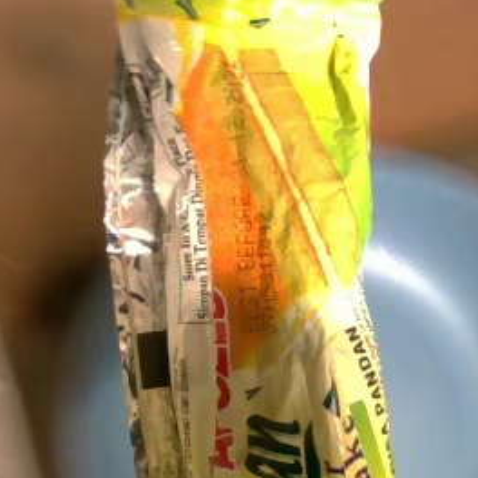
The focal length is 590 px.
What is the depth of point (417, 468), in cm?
25.0
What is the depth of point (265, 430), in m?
0.084
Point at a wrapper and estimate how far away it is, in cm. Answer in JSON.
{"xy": [238, 181], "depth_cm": 8.4}
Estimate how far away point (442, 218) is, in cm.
24.1
